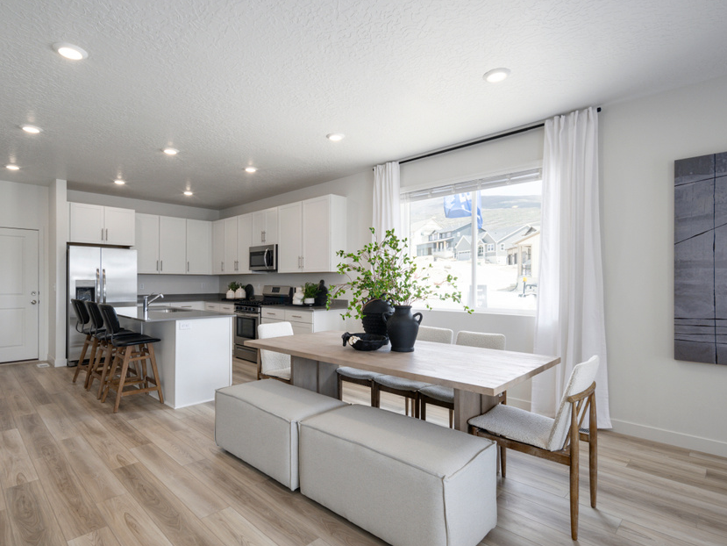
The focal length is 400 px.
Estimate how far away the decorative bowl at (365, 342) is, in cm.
256.2
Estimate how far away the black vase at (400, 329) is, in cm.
249.8
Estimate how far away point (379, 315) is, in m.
2.646
